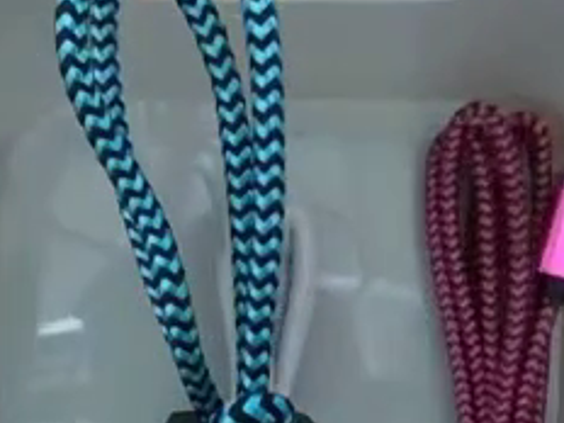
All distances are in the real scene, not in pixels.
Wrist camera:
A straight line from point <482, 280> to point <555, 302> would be 14mm long.
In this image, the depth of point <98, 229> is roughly 167mm.
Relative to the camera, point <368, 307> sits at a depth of 170mm.
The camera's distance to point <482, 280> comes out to 160mm.
